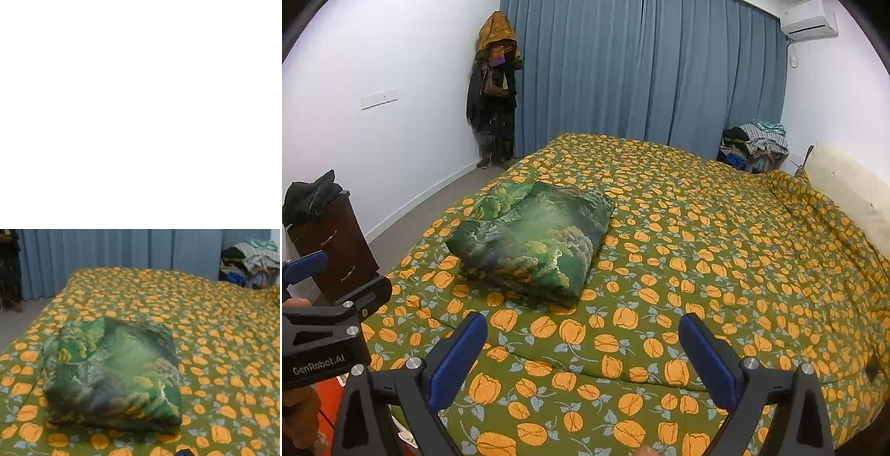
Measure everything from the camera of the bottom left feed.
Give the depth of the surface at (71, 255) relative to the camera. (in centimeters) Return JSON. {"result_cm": 221.3}
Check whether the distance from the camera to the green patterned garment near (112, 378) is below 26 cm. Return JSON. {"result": false}
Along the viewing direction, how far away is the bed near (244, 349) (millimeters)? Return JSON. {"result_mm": 776}
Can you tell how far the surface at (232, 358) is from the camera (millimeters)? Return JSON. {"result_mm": 695}
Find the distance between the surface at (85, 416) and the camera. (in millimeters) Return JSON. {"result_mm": 374}
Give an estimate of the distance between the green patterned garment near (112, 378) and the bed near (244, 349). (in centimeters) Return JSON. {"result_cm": 59.8}
